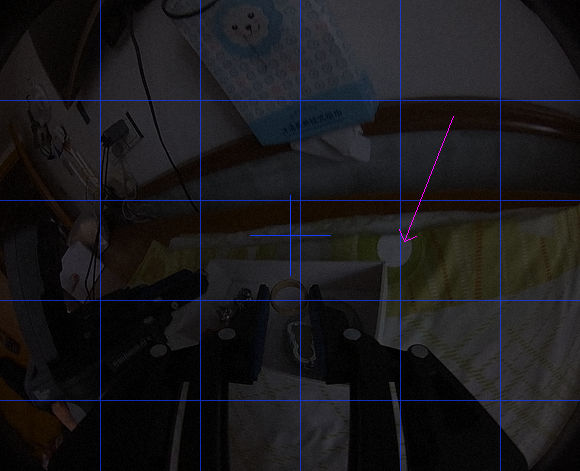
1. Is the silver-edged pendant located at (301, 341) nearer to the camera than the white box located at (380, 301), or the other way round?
the white box
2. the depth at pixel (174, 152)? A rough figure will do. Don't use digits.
forty-four centimetres
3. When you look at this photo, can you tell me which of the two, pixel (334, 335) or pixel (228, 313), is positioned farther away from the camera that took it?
pixel (228, 313)
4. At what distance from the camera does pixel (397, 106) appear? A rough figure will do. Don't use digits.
twenty-one centimetres
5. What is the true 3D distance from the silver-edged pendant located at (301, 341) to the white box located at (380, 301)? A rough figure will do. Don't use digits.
eight centimetres
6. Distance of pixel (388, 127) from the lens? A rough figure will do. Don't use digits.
twenty-three centimetres
